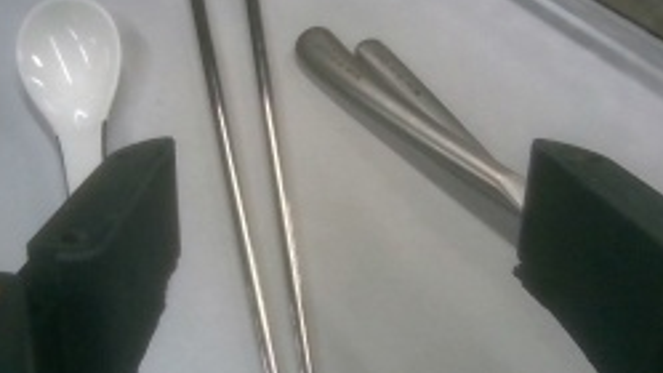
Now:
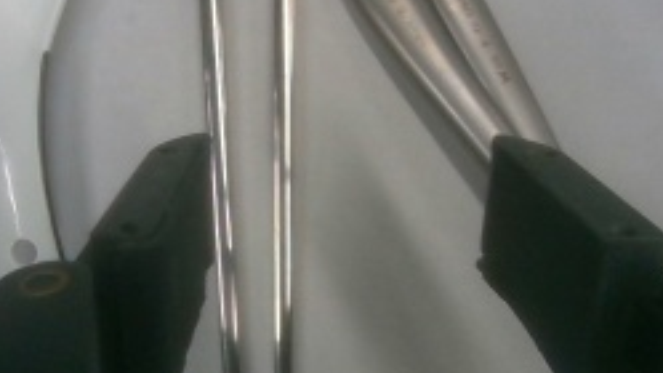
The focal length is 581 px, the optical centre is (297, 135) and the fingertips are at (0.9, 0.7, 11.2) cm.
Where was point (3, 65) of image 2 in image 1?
[76, 128]
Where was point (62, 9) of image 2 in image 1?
[114, 95]
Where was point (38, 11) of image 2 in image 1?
[98, 97]
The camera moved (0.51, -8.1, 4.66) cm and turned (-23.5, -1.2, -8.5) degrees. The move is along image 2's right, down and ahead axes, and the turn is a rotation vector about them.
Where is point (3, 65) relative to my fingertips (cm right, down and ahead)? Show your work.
Match in image 1: (76, 128)
Lens distortion: small
Without the rotation = (76, 128) rotated by (23.5, 1.2, 8.5) degrees = (90, -161)
Shift in y = -161 − 65 = -226 px
Pixels from centre = -161 − 135 = -296 px
Depth = (focal length × move down − pixels from centre × move ahead) ÷ shift = (581 × (-8.1) − (-296) × 4.66) ÷ (-226) = (-4706.1 − (-1379.36)) ÷ (-226) = -3326.74 ÷ (-226) = 14.7 cm
Right of the camera = (x − centre x) × depth ÷ focal length = (3 − 297) × 14.7 ÷ 581 = -7.4 cm
Down from the camera = (y − centre y) × depth ÷ focal length = (65 − 135) × 14.7 ÷ 581 = -1.8 cm
From the fingertips = (right, down, depth) − fingertips = (-7.4, -1.8, 14.7) − (0.9, 0.7, 11.2) = (-8.3, -2.5, 3.5) cm
Would the fingertips close on that exact spot? no
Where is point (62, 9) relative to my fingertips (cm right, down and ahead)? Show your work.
Match in image 1: (114, 95)
Lens distortion: small
Without the rotation = (114, 95) rotated by (23.5, 1.2, 8.5) degrees = (132, -196)
Shift in y = -196 − 9 = -205 px
Pixels from centre = -196 − 135 = -331 px
Depth = (focal length × move down − pixels from centre × move ahead) ÷ shift = (581 × (-8.1) − (-331) × 4.66) ÷ (-205) = (-4706.1 − (-1542.46)) ÷ (-205) = -3163.64 ÷ (-205) = 15.4 cm
Right of the camera = (x − centre x) × depth ÷ focal length = (62 − 297) × 15.4 ÷ 581 = -6.2 cm
Down from the camera = (y − centre y) × depth ÷ focal length = (9 − 135) × 15.4 ÷ 581 = -3.3 cm
From the fingertips = (right, down, depth) − fingertips = (-6.2, -3.3, 15.4) − (0.9, 0.7, 11.2) = (-7.1, -4.0, 4.2) cm
Would the fingertips close on that exact spot? no
